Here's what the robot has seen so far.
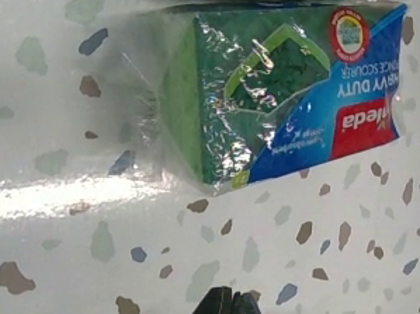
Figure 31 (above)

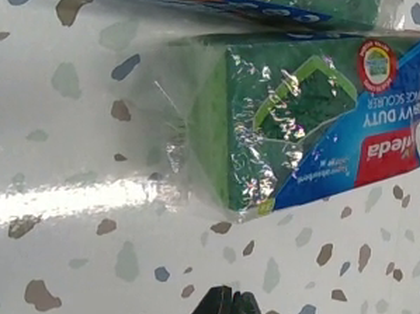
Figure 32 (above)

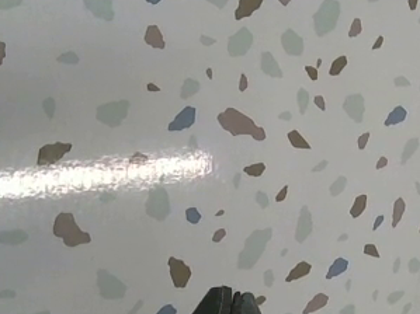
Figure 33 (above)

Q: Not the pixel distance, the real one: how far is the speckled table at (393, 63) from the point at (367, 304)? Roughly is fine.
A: 6 inches.
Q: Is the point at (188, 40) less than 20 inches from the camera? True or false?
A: True.
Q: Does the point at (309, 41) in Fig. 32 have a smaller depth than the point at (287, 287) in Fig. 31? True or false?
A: True.
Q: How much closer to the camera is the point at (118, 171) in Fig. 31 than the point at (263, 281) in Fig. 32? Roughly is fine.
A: 2 inches.
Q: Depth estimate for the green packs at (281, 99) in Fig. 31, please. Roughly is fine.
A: 9 inches.
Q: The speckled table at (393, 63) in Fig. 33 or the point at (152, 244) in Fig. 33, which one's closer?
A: The point at (152, 244) in Fig. 33.
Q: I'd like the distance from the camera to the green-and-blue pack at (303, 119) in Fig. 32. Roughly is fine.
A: 9 inches.
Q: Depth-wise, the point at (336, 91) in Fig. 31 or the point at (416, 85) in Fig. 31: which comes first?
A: The point at (336, 91) in Fig. 31.
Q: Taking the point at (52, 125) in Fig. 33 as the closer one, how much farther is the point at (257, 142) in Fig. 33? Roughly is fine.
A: 2 inches.
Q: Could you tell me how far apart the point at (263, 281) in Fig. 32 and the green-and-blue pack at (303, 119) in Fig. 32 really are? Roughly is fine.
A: 5 inches.
